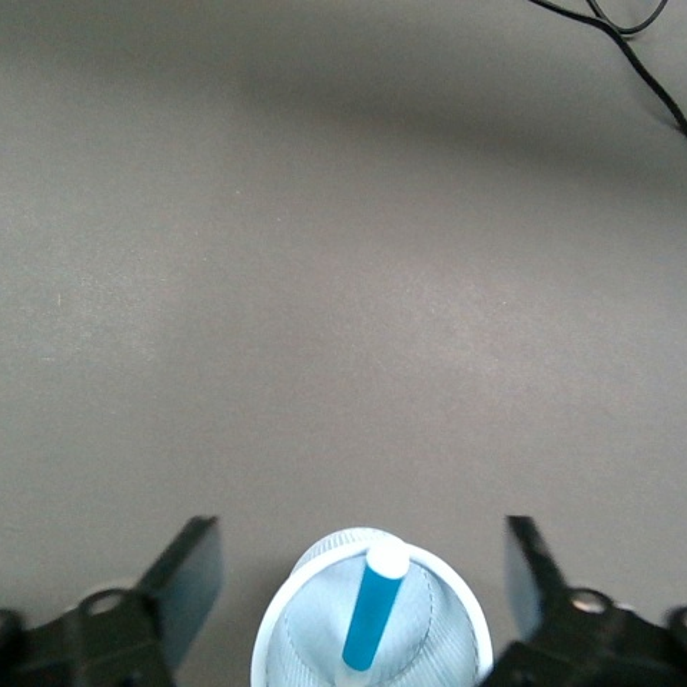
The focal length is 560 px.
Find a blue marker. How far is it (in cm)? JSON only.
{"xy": [388, 557], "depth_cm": 20.5}
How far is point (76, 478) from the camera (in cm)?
29.6
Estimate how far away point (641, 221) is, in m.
0.371
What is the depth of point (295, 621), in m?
0.257
